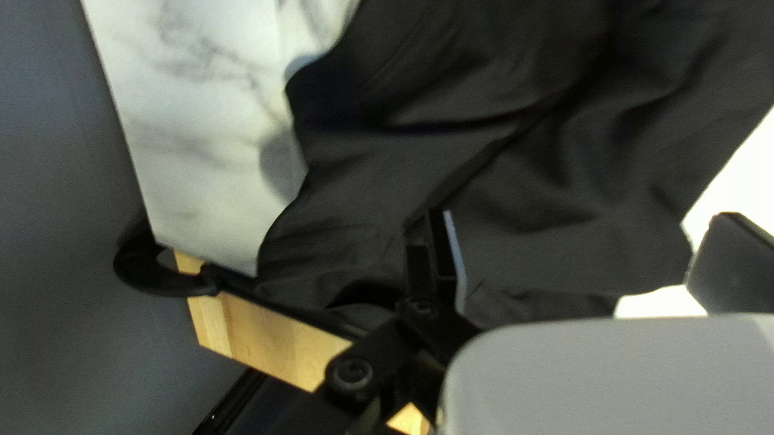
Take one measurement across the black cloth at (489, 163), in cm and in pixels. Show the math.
Real size: about 20.3 cm
Opposite edges: (308, 163), (723, 163)
Size in pixels = 723 - 308 = 415 px
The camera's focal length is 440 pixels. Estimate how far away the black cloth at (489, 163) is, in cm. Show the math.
Distance from the camera = focal length * real size / size in pixels = 440 * 20.3 / 415 = 21.5 cm
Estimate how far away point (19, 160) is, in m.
0.319
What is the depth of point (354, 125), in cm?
22.3
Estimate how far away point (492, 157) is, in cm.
22.2
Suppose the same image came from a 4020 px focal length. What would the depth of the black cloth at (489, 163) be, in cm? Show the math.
Distance from the camera = focal length * real size / size in pixels = 4020 * 20.3 / 415 = 196.6 cm
